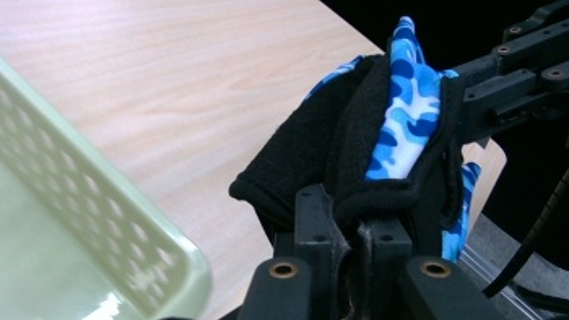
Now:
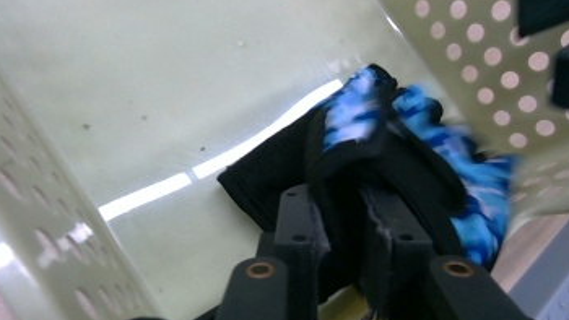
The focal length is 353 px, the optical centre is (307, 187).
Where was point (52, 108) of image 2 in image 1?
out of view
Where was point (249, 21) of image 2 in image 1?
out of view
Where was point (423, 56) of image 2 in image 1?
[66, 228]
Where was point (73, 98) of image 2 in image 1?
out of view
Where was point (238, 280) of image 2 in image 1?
on the gripper
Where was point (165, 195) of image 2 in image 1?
out of view
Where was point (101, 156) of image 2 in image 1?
out of view
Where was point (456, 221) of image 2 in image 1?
on the gripper
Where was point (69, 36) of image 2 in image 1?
out of view
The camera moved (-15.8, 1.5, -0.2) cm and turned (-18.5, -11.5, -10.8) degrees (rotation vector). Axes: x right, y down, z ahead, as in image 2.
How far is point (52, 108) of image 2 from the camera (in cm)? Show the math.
Same point in image 1: out of view, so can't triangulate
Depth by eye ≈ 14.1 cm
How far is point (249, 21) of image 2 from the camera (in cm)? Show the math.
Same point in image 1: out of view, so can't triangulate
Depth by eye ≈ 18.2 cm
